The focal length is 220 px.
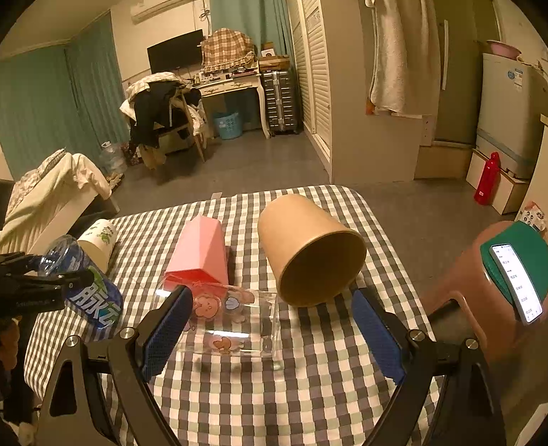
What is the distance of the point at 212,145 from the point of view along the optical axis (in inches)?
90.70

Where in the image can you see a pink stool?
(469, 291)

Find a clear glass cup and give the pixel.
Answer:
(222, 320)

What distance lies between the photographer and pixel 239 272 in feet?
0.82

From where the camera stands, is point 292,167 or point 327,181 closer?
point 327,181

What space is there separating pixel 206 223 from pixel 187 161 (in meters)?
2.02

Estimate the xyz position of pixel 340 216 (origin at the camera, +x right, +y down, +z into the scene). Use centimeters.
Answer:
(9.5, -1.0, 30.4)

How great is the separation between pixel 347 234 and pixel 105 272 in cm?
33.8

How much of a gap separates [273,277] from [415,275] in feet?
2.71

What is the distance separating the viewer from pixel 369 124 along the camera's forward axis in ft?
3.50

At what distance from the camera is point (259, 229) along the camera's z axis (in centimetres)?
23.1

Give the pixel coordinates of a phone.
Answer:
(519, 280)

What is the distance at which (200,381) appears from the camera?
0.495ft

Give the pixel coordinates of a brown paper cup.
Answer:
(308, 252)

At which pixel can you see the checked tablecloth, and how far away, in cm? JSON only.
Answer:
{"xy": [273, 399], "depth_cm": 13.6}

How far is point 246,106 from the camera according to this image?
230.2 centimetres

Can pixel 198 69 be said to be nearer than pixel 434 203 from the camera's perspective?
No

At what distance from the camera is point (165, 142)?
6.996 feet

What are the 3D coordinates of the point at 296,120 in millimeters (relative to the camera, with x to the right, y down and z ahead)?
(236, -1087, 2151)

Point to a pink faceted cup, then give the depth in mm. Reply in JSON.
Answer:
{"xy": [201, 252], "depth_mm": 199}

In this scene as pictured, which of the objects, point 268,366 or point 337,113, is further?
point 337,113

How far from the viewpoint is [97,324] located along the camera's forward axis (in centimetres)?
17.7

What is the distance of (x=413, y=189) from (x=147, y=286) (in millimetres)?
1507
